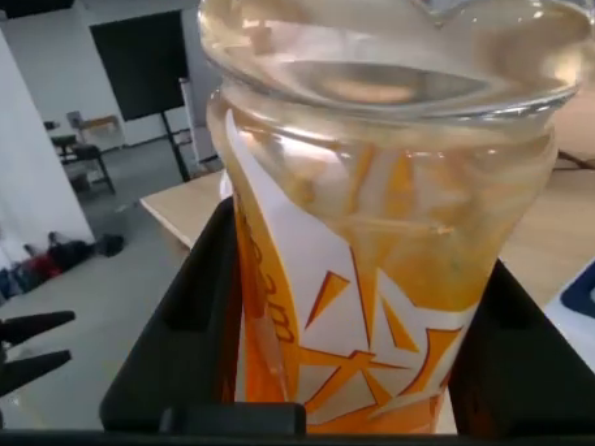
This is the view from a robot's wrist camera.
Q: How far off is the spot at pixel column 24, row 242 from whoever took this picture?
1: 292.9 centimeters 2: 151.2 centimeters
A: 1
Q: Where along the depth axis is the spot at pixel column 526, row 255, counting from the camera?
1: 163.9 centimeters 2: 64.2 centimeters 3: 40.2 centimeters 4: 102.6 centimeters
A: 3
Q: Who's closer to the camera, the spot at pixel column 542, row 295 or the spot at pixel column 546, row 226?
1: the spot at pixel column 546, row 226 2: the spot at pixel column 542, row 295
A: 2
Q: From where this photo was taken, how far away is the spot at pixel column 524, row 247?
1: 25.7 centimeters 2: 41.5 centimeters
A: 2
